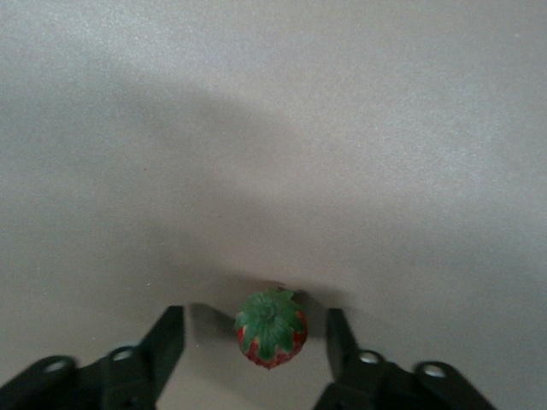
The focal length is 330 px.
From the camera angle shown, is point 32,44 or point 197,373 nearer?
point 32,44

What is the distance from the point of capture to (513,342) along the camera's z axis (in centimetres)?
16.0

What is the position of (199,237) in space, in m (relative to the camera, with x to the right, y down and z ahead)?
(-0.035, 0.013, 0.151)

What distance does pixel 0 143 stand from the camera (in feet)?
0.470

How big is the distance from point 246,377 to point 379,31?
17.0 cm

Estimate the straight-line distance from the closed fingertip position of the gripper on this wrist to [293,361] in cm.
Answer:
2.3

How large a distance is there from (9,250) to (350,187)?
6.32 inches

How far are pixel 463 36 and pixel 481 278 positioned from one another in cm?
10.5

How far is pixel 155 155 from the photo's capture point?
0.143 meters

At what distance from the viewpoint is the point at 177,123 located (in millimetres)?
140

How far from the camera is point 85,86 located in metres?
0.137

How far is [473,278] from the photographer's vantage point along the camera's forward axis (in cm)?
15.3

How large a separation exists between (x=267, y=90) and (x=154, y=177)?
0.201ft

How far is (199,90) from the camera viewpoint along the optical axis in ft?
0.449

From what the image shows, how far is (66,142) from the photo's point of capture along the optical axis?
143mm

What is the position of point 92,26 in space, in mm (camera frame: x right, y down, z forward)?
(-74, -74, 132)

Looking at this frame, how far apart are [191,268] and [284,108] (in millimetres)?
84

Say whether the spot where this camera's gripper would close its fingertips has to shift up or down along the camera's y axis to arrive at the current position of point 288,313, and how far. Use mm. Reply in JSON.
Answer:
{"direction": "up", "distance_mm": 18}

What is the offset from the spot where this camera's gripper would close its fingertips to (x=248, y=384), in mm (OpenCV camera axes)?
(-4, 27, 3)

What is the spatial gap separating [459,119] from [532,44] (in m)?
0.038

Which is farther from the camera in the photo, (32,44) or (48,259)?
(48,259)

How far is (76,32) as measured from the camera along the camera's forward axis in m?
0.133

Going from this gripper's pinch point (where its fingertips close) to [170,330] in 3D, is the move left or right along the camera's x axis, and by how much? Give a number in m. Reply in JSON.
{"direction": "left", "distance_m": 0.034}

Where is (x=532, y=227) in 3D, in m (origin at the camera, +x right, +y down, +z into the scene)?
(0.115, 0.008, 0.147)
